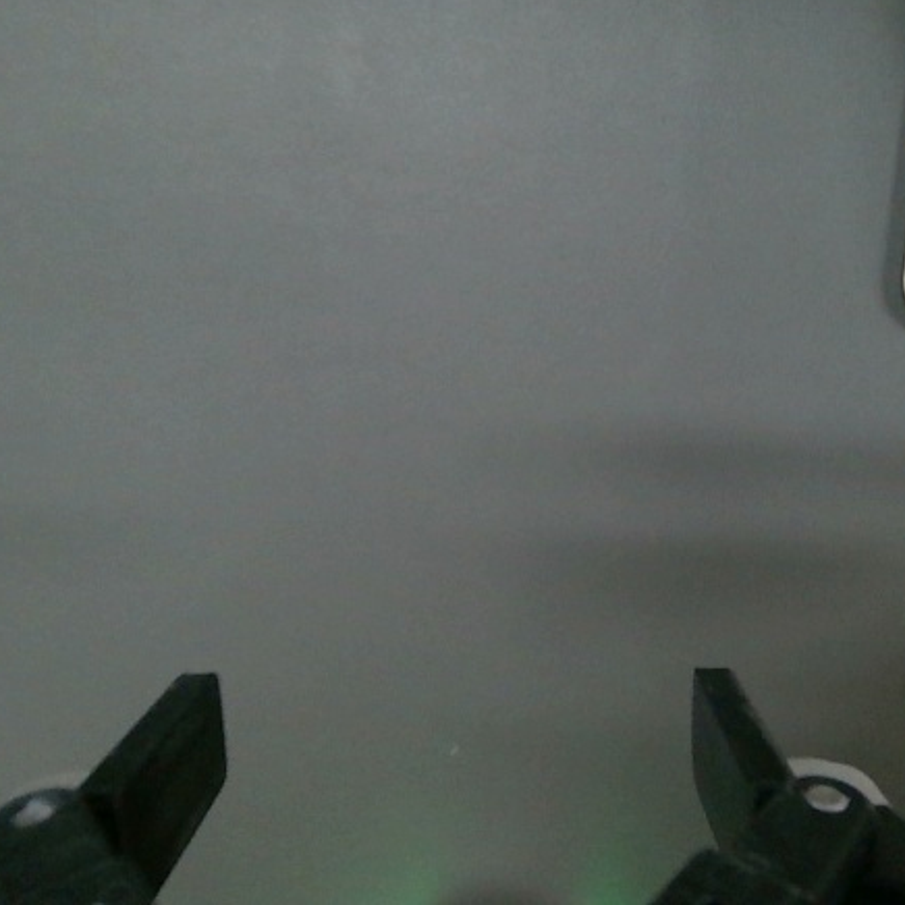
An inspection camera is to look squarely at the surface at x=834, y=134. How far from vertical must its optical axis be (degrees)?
0°
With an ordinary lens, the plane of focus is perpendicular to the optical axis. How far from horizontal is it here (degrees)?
18°
